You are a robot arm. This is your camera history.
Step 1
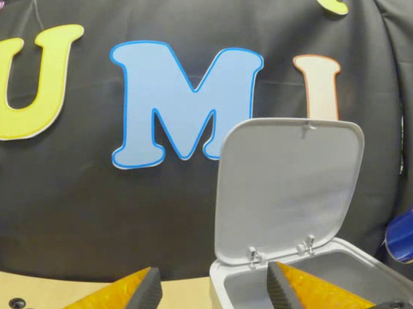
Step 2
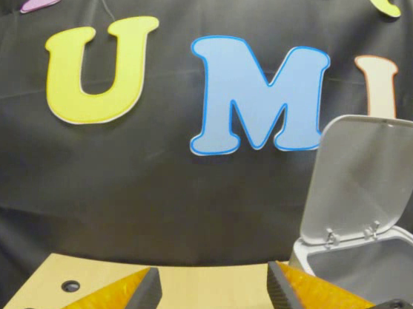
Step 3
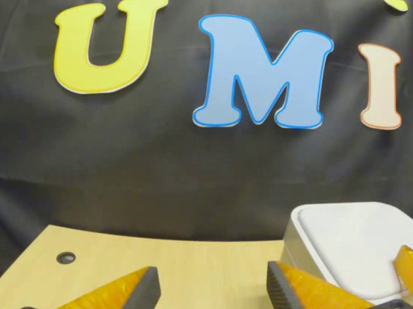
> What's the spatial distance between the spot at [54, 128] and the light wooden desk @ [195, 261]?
approximately 58cm
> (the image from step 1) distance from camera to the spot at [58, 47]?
approximately 45cm
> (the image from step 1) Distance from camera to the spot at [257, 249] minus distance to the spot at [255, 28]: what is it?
approximately -30cm
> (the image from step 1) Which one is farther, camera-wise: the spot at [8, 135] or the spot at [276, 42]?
the spot at [276, 42]
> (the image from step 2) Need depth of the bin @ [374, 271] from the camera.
approximately 29cm
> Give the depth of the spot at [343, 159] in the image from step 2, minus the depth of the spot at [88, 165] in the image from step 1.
-25cm
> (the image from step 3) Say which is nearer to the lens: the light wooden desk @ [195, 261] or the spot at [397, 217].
the spot at [397, 217]
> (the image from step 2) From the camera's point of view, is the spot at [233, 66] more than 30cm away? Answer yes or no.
yes
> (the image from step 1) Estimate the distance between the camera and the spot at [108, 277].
approximately 56cm
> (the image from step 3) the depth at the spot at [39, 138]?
approximately 56cm
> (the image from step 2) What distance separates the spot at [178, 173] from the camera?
approximately 60cm
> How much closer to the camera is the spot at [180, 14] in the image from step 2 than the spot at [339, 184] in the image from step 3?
14cm
